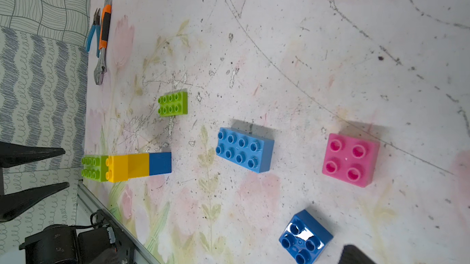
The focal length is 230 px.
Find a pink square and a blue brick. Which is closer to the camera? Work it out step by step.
Pink square: at (351, 154), depth ≈ 17.3 cm
Blue brick: at (306, 239), depth ≈ 19.7 cm
Depths: 17.3 < 19.7
Closer to the camera: pink square
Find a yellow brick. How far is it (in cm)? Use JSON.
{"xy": [116, 162], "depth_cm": 29.8}
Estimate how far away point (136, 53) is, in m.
0.463
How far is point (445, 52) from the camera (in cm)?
15.1
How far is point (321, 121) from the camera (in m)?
0.207
